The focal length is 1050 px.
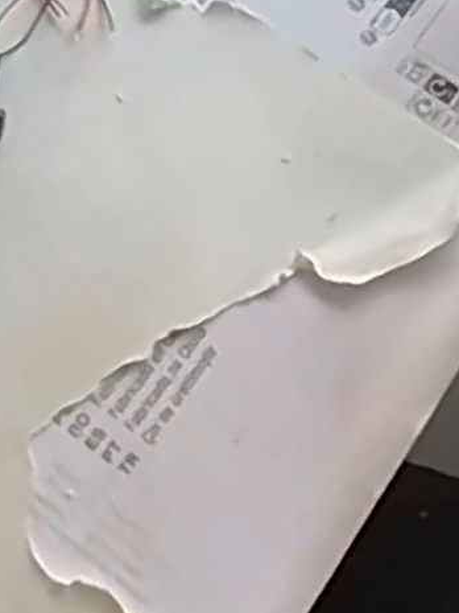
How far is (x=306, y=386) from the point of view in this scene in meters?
0.367

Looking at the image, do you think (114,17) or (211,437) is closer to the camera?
(211,437)

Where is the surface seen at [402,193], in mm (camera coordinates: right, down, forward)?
(64, -42, 393)

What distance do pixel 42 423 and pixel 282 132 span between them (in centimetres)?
14.1

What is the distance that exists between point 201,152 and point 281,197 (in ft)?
0.113

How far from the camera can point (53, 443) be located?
0.354 meters

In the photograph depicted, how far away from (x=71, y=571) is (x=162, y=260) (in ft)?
0.365

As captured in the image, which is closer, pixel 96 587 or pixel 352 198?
pixel 96 587

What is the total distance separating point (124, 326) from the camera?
14.47 inches

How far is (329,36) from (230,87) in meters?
0.046

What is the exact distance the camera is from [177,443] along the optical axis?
36.0 centimetres

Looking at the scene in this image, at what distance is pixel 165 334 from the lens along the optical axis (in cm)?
36.8

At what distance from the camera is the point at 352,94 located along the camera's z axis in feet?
1.328

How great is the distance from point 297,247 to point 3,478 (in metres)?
0.131

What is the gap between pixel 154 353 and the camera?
367 mm

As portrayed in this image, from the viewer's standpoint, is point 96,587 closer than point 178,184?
Yes

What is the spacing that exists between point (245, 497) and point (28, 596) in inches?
3.05

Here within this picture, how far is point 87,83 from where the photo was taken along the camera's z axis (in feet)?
1.276

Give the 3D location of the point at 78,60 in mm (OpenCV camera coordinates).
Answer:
(-57, -93, 390)

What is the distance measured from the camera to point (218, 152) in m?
0.393

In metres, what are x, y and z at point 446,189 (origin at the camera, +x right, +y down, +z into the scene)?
(0.079, -0.043, 0.392)
